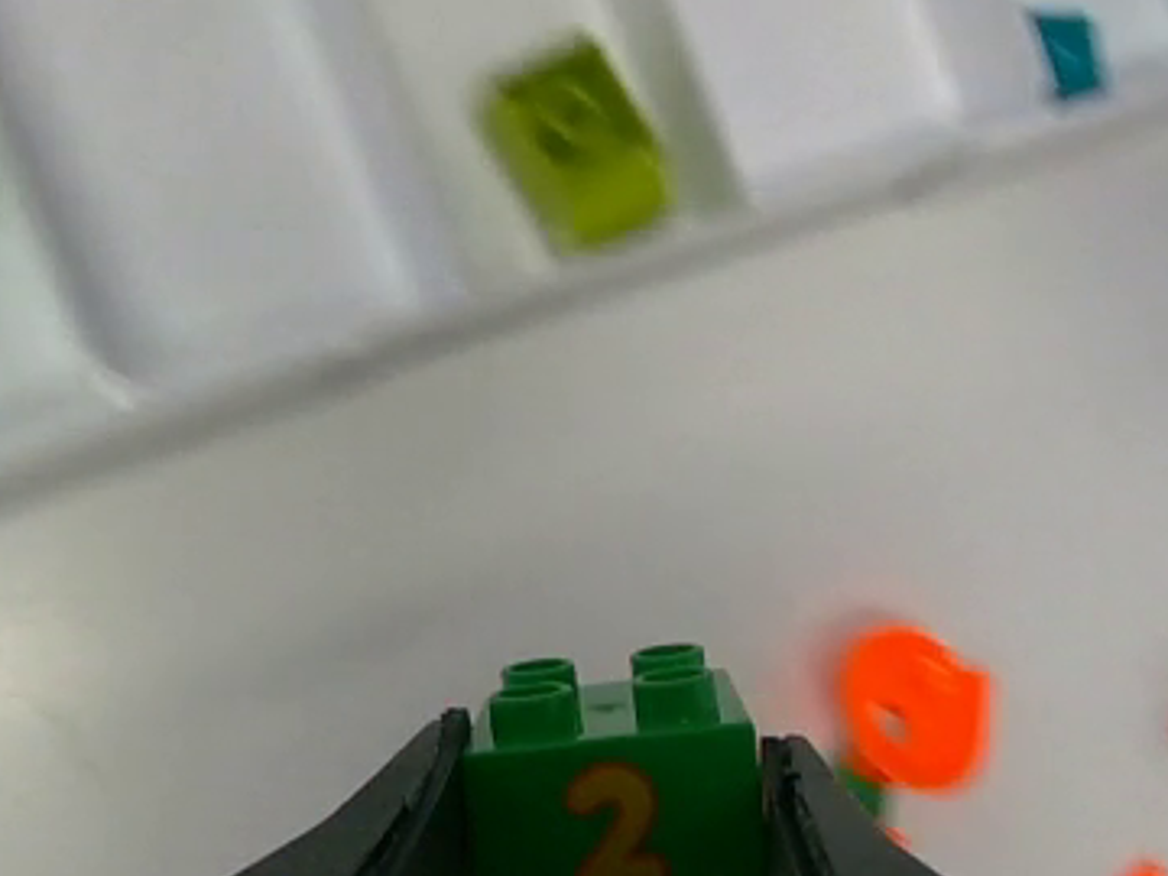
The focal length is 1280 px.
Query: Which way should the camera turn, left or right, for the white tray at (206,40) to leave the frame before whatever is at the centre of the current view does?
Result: right
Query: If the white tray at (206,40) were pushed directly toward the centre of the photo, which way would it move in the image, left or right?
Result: right
